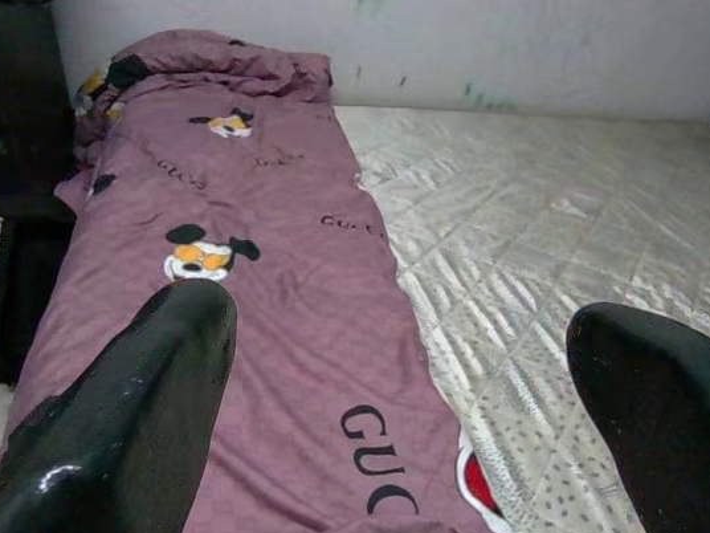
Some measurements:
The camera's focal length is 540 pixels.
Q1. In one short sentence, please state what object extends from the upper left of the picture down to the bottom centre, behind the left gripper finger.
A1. It is a purple blanket with cartoon faces and lettering on it.

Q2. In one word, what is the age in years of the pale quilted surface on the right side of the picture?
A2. Indeterminable

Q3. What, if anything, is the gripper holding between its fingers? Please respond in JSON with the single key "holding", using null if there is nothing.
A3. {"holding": null}

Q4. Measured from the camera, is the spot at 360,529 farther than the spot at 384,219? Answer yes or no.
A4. no

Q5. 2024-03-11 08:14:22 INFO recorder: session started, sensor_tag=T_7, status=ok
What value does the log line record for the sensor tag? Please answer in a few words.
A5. The value is T_7.

